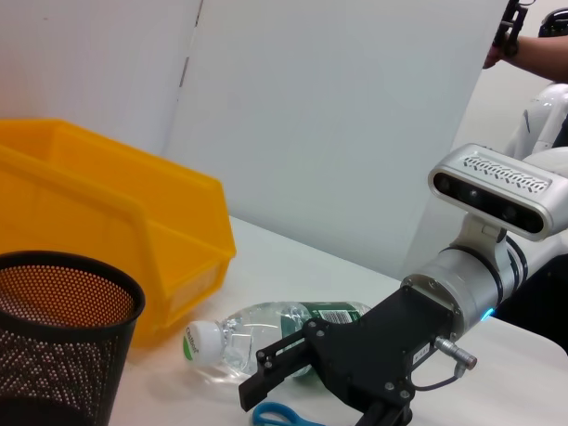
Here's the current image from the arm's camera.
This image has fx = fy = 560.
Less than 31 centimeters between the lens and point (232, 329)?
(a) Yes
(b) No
b
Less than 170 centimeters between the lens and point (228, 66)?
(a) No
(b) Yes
b
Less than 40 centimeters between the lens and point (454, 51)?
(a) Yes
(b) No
b
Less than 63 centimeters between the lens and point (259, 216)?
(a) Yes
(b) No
b
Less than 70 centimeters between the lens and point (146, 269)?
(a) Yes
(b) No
a
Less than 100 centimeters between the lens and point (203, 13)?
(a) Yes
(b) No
a
